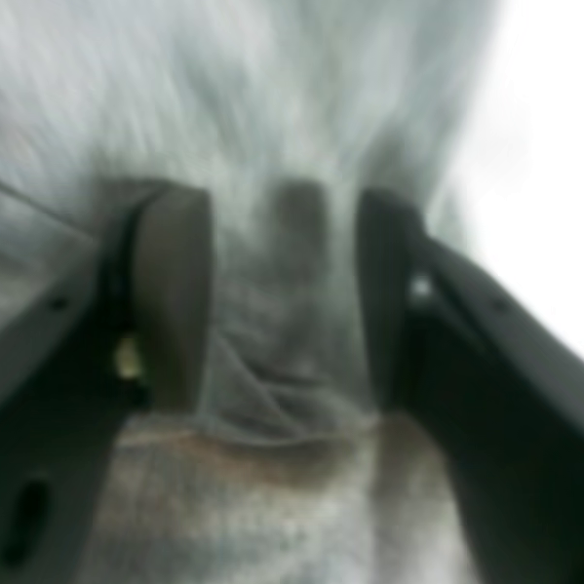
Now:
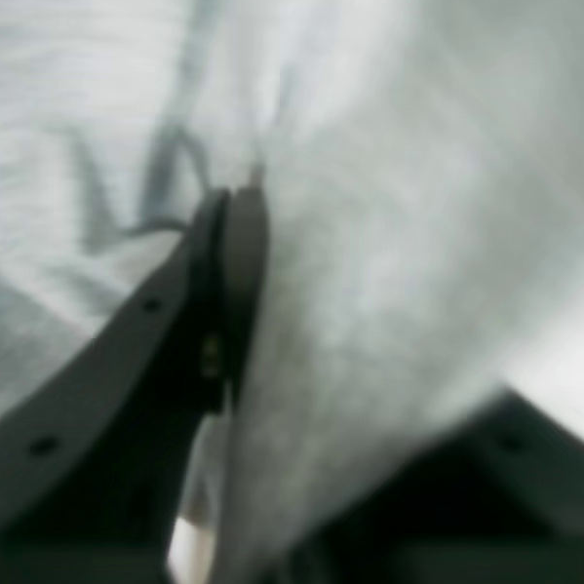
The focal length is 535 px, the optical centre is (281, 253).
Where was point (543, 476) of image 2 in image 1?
on the gripper
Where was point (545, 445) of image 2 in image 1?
on the gripper
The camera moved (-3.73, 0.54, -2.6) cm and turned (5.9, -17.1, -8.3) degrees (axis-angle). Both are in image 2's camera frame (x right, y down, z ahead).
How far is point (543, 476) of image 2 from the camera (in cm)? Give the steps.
Same point in image 1: it moves with the camera, so can't triangulate
Estimated depth ~ 5.4 cm
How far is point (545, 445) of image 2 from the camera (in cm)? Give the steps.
Same point in image 1: it moves with the camera, so can't triangulate
Estimated depth ~ 5.9 cm
